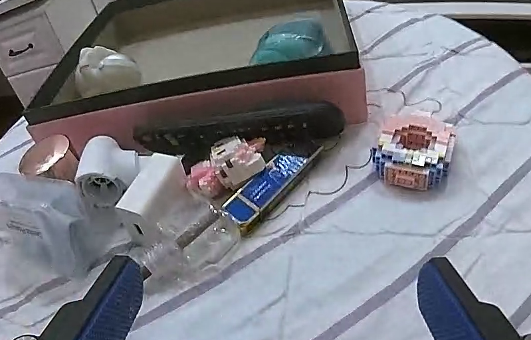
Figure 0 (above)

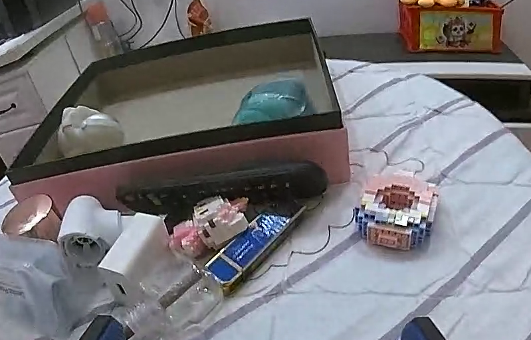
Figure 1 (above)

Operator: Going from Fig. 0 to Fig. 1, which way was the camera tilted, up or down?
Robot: up
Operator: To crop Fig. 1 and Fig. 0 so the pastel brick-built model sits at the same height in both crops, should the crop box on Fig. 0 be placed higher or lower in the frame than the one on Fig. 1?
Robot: higher
